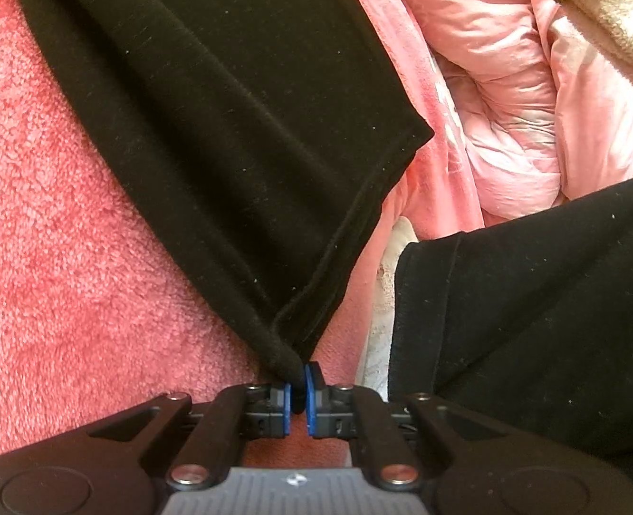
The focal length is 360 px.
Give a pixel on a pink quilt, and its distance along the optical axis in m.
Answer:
(521, 105), 0.429 m

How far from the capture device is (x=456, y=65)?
0.44m

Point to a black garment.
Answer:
(245, 129)

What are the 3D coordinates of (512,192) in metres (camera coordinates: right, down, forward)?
(0.307, -0.107, 0.490)

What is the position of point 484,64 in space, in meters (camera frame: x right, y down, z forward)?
(0.236, -0.272, 0.402)

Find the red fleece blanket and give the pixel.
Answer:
[55,248]

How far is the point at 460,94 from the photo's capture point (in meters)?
0.48

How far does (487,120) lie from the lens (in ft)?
1.62

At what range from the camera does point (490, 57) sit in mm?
387

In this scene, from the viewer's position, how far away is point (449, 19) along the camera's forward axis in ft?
1.21

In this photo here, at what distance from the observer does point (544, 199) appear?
0.49m

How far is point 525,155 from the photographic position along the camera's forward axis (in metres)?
0.47

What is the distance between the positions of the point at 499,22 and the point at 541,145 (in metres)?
0.20

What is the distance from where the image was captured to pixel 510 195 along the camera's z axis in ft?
1.62
